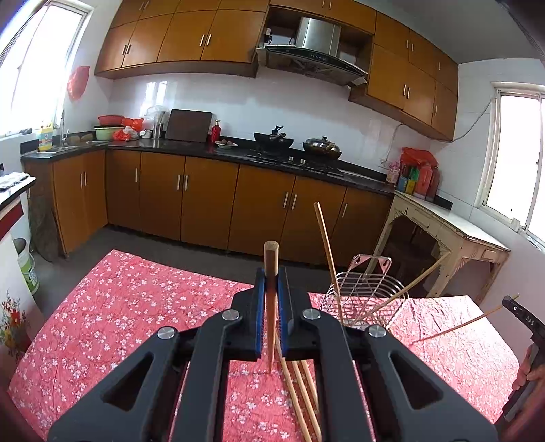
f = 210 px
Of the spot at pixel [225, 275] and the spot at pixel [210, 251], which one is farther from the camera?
The spot at pixel [210, 251]
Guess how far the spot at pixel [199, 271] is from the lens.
4.5 ft
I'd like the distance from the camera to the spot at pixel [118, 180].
4.3 ft
